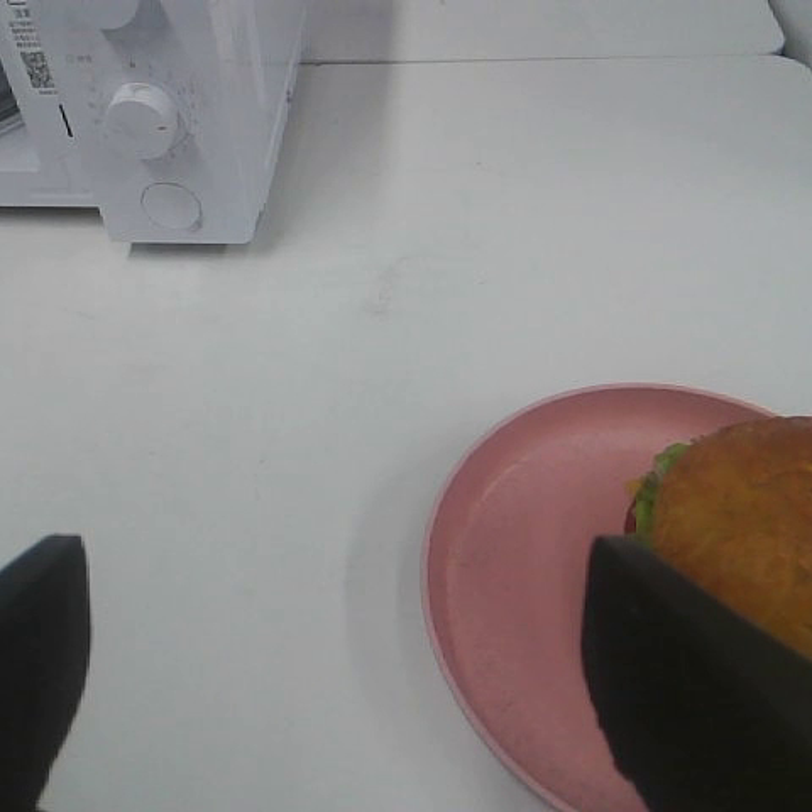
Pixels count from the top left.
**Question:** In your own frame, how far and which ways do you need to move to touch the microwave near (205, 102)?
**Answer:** left 2.5 inches, up 1.8 inches, forward 14.9 inches

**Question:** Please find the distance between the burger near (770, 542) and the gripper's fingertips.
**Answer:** 8.2 inches

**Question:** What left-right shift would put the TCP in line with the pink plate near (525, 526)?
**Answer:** right 3.5 inches

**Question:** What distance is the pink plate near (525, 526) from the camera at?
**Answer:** 15.2 inches

